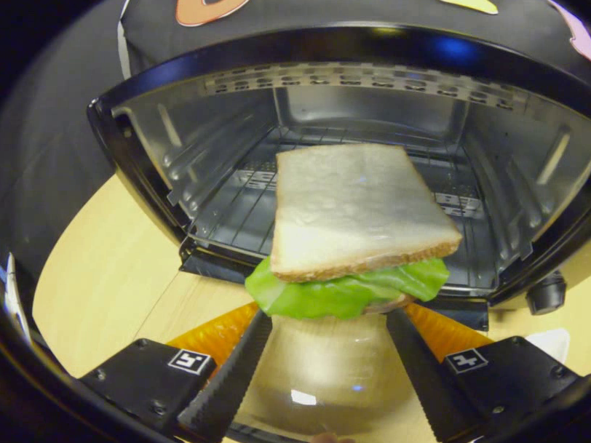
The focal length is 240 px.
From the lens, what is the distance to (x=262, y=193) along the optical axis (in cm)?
24.4

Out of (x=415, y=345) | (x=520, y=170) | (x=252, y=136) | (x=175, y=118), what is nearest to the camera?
(x=415, y=345)

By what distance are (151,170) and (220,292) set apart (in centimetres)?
13.9

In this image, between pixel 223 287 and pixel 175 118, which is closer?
pixel 175 118

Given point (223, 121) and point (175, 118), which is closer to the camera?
point (175, 118)

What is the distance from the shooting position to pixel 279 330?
0.17 m

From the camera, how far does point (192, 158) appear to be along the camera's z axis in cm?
19.1

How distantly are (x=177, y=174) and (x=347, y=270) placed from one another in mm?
163

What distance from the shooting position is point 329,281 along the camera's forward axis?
0.11 metres

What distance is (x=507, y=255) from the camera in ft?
0.38

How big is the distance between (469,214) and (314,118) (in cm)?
26.1

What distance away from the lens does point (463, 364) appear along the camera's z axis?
2.02 inches

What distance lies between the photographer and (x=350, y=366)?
14.0 centimetres

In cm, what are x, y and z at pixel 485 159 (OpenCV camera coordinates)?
(18.8, -7.0, 16.9)

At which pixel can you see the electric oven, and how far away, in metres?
(370, 128), 0.298 metres

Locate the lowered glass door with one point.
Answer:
[325, 374]

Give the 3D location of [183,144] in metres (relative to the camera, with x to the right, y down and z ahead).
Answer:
(-0.101, -0.074, 0.177)

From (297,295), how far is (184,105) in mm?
191

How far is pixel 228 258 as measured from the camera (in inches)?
8.13
